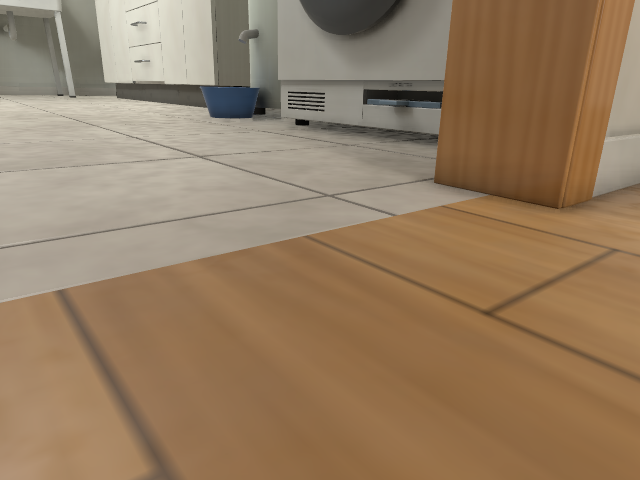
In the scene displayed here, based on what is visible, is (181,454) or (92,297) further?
(92,297)

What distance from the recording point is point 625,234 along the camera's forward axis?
0.35 metres

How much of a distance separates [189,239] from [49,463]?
198 mm

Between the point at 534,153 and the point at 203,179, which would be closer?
the point at 534,153

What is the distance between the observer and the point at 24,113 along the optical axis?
4.866ft

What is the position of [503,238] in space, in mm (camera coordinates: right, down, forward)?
(135, -1, 335)

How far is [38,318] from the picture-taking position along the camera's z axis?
0.21m

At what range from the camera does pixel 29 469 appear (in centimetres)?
12.6

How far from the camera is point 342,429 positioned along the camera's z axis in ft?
0.47

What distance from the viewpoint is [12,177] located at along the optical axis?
0.50 meters

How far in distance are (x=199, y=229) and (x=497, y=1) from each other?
0.35 metres

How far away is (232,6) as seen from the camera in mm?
1826

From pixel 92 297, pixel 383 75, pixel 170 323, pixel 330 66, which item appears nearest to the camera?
pixel 170 323

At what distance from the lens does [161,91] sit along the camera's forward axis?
98.72 inches

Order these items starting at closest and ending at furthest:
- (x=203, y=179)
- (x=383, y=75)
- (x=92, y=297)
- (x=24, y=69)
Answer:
(x=92, y=297) < (x=203, y=179) < (x=383, y=75) < (x=24, y=69)

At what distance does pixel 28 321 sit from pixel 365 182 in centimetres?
38.0

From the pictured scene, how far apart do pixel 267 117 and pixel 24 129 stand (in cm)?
75.7

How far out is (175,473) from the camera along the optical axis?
0.13 meters

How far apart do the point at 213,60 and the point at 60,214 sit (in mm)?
1645

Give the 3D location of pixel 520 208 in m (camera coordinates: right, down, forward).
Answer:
(0.186, -0.029, 0.422)

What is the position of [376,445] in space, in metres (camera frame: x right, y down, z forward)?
(0.017, 0.062, 0.138)

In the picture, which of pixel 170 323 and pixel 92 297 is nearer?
pixel 170 323

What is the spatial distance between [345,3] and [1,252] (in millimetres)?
870
